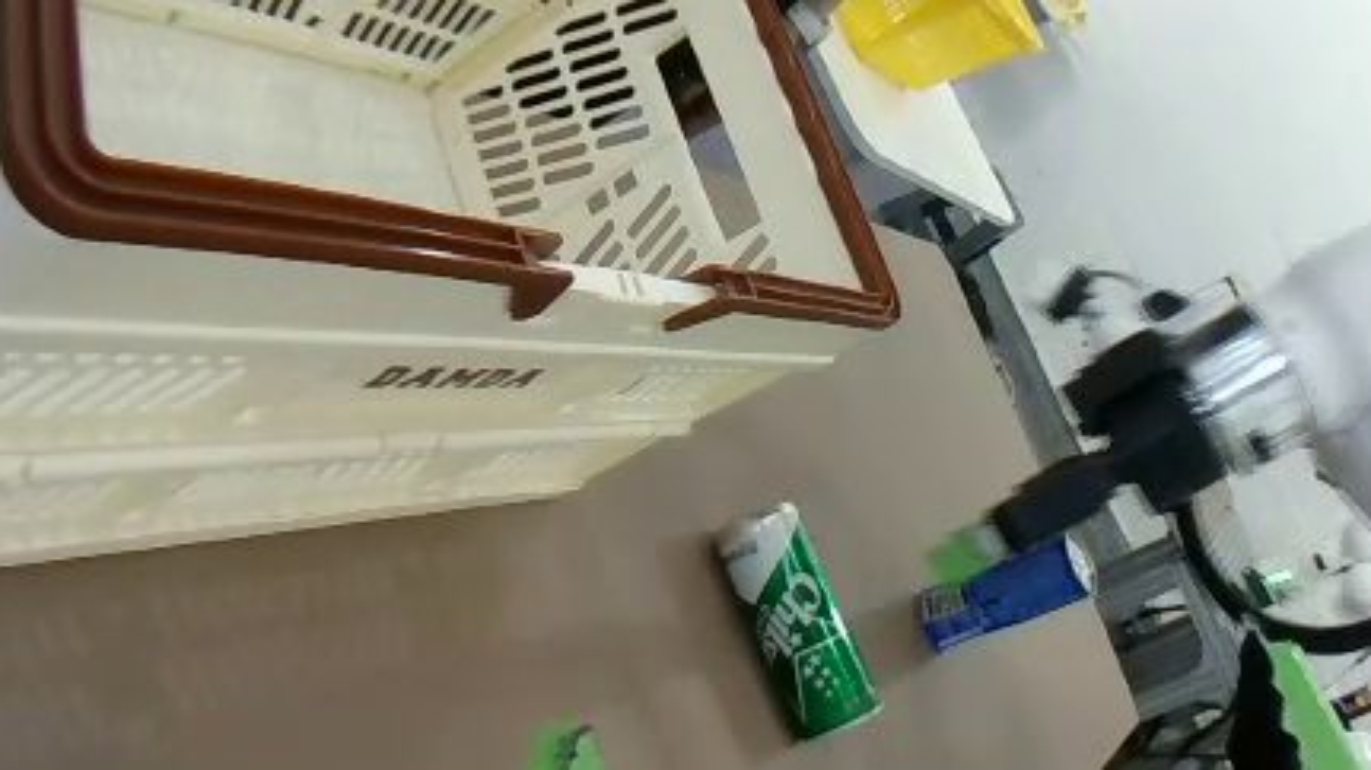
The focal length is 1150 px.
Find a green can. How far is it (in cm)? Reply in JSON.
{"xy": [819, 676], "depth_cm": 64.3}
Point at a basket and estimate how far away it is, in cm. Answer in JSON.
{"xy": [939, 14], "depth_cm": 156.8}
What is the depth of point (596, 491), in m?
0.594
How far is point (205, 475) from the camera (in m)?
0.313
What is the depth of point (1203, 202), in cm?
449.4
